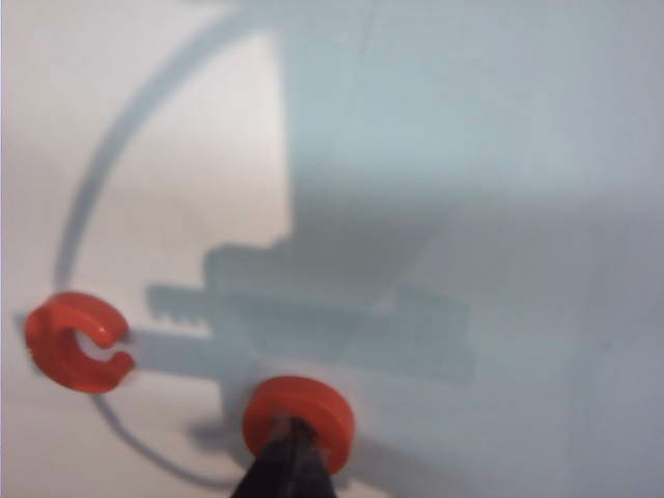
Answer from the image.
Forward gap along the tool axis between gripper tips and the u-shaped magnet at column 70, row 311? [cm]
1.3 cm
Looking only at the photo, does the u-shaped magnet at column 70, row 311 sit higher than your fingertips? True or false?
True
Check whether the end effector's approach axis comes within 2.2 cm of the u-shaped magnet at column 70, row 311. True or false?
False
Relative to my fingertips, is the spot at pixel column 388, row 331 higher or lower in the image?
Higher
